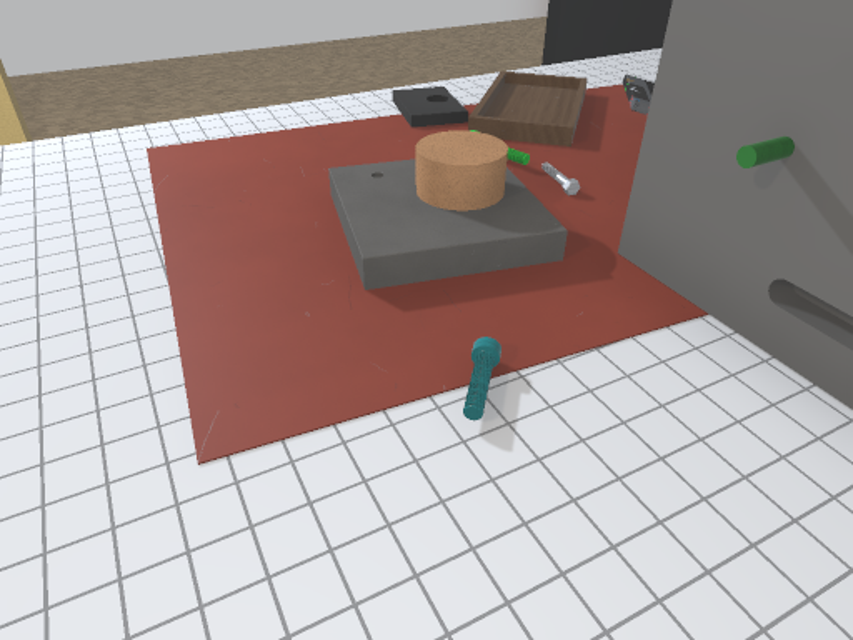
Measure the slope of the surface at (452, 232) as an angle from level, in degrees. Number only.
0
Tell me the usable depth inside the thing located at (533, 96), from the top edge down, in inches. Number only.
0.4
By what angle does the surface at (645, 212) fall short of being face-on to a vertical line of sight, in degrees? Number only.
90
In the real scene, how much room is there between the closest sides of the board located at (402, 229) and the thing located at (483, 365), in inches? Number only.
2.5
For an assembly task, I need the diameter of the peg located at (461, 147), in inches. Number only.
2.1
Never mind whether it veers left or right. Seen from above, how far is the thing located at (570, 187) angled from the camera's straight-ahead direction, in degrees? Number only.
19
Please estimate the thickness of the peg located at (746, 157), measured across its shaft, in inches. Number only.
0.3
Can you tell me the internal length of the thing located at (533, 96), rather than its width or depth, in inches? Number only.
4.9
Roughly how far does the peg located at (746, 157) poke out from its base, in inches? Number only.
0.8
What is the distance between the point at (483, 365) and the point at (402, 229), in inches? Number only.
4.2
